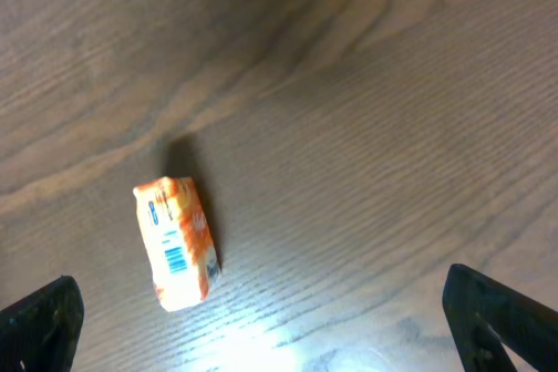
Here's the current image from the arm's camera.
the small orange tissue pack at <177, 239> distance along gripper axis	9.8 centimetres
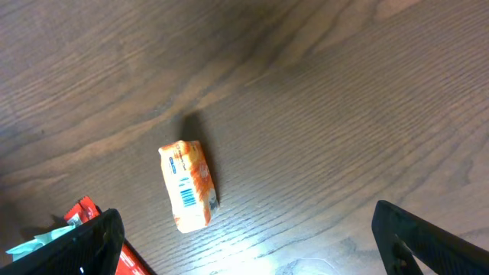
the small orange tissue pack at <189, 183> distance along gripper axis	9.8 centimetres
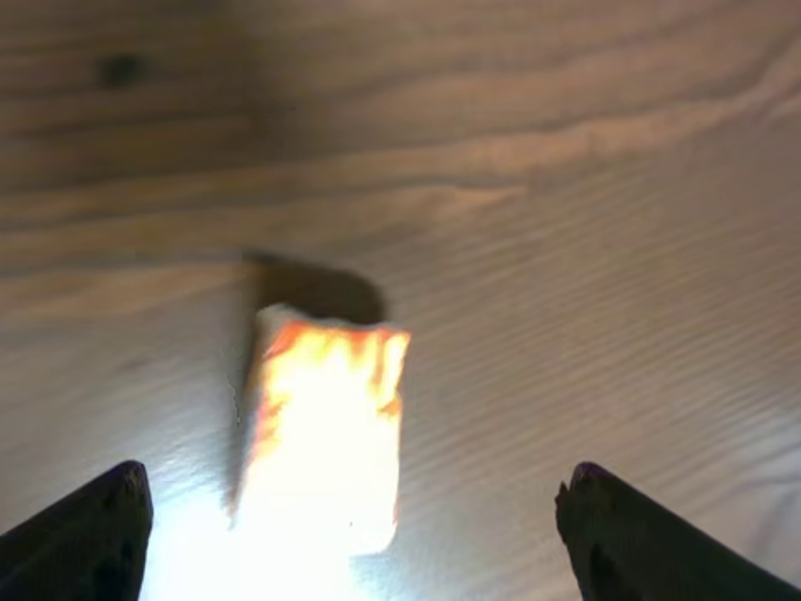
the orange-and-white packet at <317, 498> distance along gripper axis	5.4 centimetres
